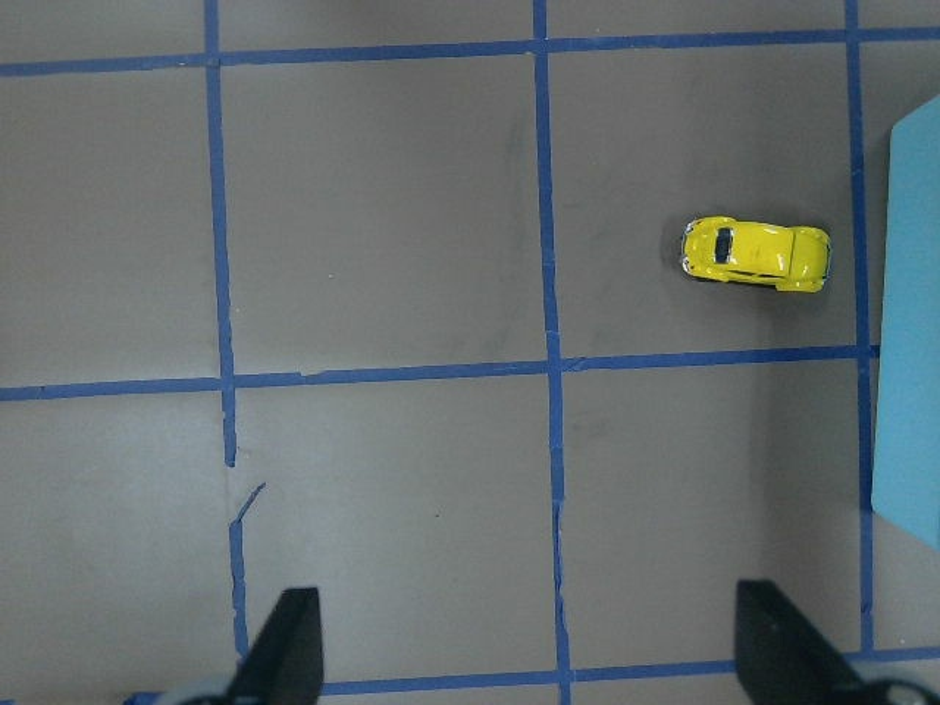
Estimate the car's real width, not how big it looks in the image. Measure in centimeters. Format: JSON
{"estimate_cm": 4}
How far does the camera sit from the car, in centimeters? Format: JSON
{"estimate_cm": 48}
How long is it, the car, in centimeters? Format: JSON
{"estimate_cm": 10}
